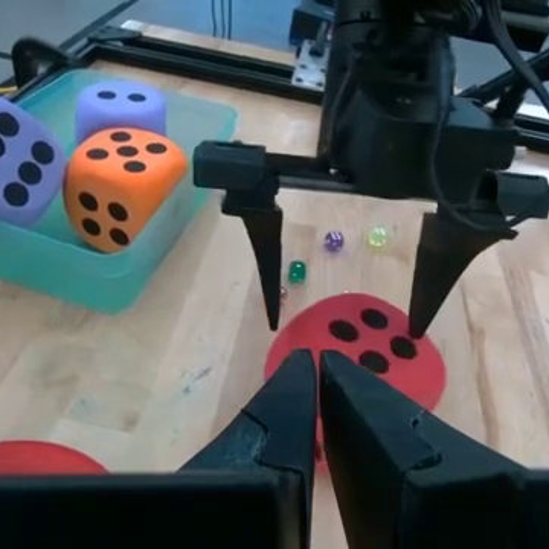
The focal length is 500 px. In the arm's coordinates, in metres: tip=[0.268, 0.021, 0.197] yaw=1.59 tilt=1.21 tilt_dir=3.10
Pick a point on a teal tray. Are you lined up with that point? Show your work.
Teal tray: pixel (69, 267)
Spot straight below the gripper: below the image
Gap right in the image: about -0.127 m
Gap up in the image: about 0.193 m
Image right, in the arm's axes = (cos(yaw), sin(yaw)) = (cos(1.59), sin(1.59)) = (-0.019, 1.000)
Image up, in the arm's axes = (-sin(yaw), cos(yaw)) = (-1.000, -0.019)
Move = gap right * image right + gap up * image up = -0.127 * (-0.019, 1.000) + 0.193 * (-1.000, -0.019) = (-0.191, -0.131) m
Goal = tip + move = (0.268, 0.021) + (-0.191, -0.131) = (0.077, -0.110) m
Length of the move = sqrt((-0.191)^2 + (-0.131)^2) = 0.232 m
Lined up (within 0.02 m)? 0.232 >= 0.02, so no
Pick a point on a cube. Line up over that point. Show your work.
Cube: pixel (298, 272)
Spot straight below the gripper: below the image
Gap right in the image: about 0.042 m
Gap up in the image: about 0.251 m
Image right, in the arm's axes = (cos(yaw), sin(yaw)) = (cos(1.59), sin(1.59)) = (-0.019, 1.000)
Image up, in the arm's axes = (-sin(yaw), cos(yaw)) = (-1.000, -0.019)
Move = gap right * image right + gap up * image up = 0.042 * (-0.019, 1.000) + 0.251 * (-1.000, -0.019) = (-0.252, 0.037) m
Goal = tip + move = (0.268, 0.021) + (-0.252, 0.037) = (0.016, 0.058) m
Length of the move = sqrt((-0.252)^2 + 0.037^2) = 0.255 m
Already lined up (within 0.02 m)? 0.255 >= 0.02, so no
